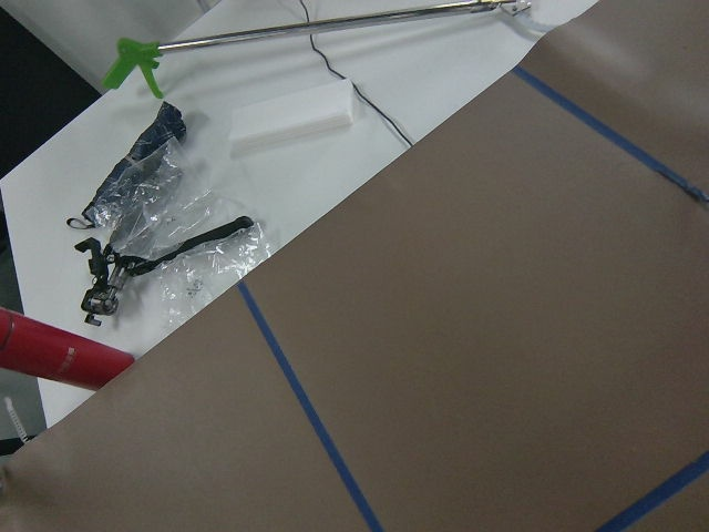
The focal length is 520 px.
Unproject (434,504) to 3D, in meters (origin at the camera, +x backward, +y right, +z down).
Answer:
(-0.401, 0.062, 0.183)

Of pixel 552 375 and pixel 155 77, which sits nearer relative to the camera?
pixel 552 375

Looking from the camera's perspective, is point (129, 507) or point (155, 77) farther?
point (155, 77)

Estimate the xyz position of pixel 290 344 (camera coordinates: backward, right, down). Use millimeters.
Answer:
(-500, -62, 73)

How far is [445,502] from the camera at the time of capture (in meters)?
0.398

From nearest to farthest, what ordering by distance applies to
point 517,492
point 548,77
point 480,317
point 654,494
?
1. point 654,494
2. point 517,492
3. point 480,317
4. point 548,77

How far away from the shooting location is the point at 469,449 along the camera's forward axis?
406mm

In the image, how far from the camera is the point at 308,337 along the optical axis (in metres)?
0.496

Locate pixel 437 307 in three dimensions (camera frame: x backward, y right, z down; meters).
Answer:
(-0.461, 0.073, 0.035)

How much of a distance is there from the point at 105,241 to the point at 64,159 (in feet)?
0.842

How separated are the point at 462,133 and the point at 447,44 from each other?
24.6 centimetres

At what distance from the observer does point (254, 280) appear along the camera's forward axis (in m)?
0.544

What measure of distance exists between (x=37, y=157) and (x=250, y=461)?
2.613 feet

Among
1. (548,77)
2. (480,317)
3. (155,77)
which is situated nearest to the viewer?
(480,317)

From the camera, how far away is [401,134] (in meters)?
0.669

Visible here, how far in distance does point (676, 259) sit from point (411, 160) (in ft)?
0.837

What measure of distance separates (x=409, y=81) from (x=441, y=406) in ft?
1.506

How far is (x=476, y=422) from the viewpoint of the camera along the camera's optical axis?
1.350 ft

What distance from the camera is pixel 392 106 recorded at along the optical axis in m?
0.694

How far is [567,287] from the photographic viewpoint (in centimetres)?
42.7

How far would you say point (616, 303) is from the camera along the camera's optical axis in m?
0.408

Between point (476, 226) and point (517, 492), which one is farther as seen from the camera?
point (476, 226)

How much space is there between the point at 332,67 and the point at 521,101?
0.349m
